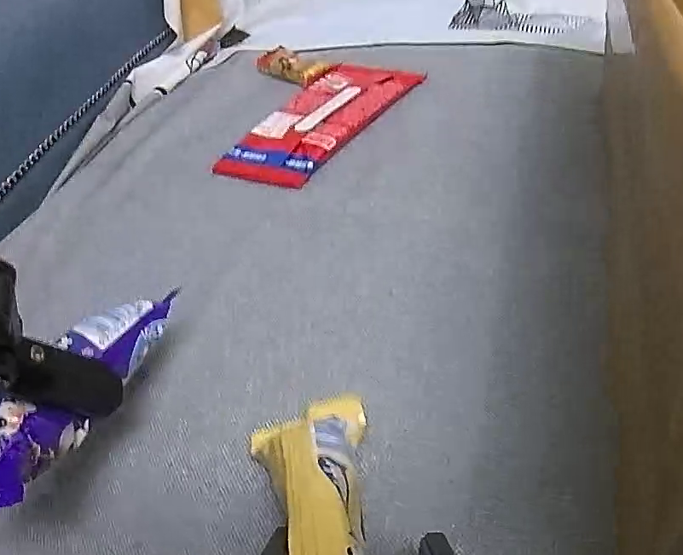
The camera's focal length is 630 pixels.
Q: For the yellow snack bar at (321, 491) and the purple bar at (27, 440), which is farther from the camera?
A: the purple bar
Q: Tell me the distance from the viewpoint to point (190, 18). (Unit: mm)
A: roughly 528 mm
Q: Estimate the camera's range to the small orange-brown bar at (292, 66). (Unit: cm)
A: roughly 43.6 cm
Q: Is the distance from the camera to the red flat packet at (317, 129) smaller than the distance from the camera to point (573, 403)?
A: no
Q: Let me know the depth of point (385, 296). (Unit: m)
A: roughly 0.264 m
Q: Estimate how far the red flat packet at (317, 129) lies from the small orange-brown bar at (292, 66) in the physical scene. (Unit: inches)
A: roughly 3.8 in
